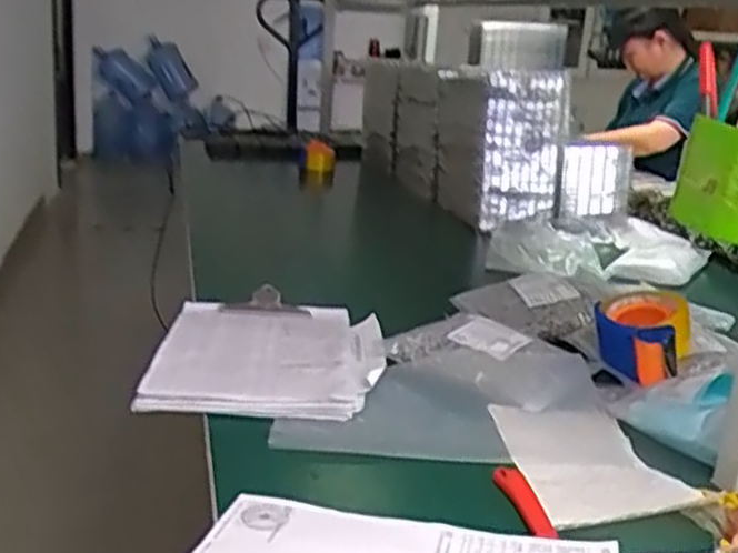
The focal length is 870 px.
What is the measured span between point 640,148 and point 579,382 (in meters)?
1.261

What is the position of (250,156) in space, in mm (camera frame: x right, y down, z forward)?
(-347, -353, 2532)

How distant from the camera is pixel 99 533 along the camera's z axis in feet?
5.390

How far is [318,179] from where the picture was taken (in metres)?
2.443

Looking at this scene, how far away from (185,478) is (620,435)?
3.178 ft

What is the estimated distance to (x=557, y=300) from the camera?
1160 millimetres

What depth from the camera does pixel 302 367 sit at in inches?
37.13

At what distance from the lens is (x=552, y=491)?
74.2 cm

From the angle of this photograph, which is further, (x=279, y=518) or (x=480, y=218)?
(x=480, y=218)

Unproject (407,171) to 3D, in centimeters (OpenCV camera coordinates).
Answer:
(10.3, -28.4, 234.1)

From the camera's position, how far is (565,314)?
44.75 inches

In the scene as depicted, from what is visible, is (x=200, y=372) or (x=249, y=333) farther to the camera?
(x=249, y=333)

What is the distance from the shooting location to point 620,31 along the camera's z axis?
105.82 inches

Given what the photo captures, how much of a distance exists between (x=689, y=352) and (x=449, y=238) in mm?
943

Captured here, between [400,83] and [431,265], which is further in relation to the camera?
[400,83]

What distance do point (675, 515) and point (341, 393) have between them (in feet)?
1.126

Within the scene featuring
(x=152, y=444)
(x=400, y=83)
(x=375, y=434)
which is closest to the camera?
(x=375, y=434)

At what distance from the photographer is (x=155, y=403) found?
0.858m

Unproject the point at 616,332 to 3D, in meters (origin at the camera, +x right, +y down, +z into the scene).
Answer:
(0.286, 0.065, 1.004)

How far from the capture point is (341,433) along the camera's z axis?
0.836 metres

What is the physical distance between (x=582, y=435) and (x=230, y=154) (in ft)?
6.461

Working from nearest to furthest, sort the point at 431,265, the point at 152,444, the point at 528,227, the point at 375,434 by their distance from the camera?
the point at 375,434 < the point at 152,444 < the point at 528,227 < the point at 431,265

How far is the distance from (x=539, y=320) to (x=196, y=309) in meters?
0.451
